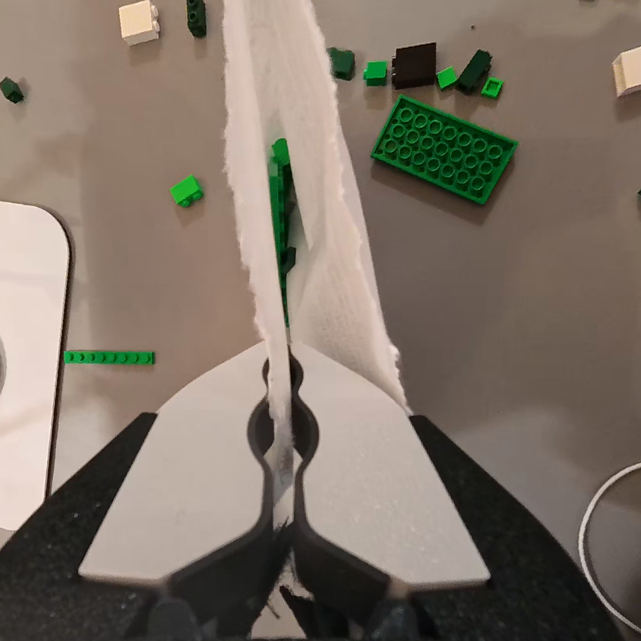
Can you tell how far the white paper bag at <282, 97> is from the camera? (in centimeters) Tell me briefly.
The camera is separated from the white paper bag at <282, 97> by 11.3 cm.
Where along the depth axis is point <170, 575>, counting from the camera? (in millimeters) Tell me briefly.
Relative to the camera, point <170, 575> sits at a depth of 57 mm.
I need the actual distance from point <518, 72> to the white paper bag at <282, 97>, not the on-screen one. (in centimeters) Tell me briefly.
The white paper bag at <282, 97> lies at a distance from point <518, 72> of about 18.1 cm.
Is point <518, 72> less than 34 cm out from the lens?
yes
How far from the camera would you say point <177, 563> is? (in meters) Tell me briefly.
In camera coordinates, point <177, 563> has a depth of 0.059 m.
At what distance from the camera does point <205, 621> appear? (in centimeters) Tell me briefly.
Relative to the camera, point <205, 621> sits at a depth of 6.4 cm.
